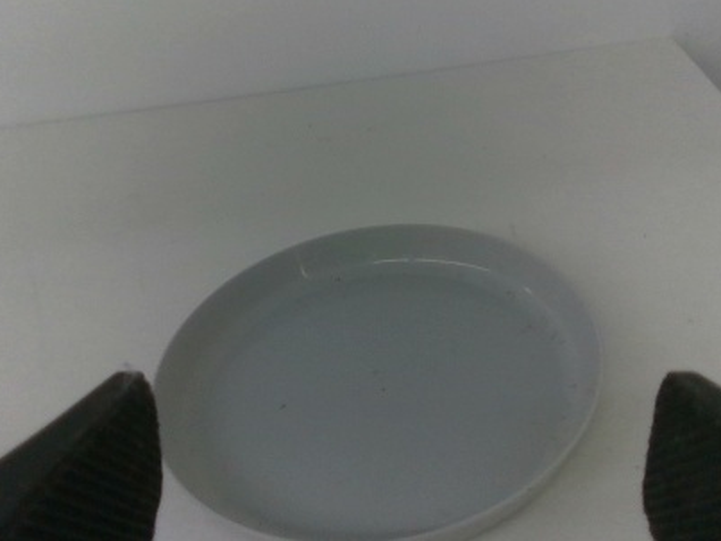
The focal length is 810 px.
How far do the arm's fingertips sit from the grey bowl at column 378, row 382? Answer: Approximately 22.6 cm.
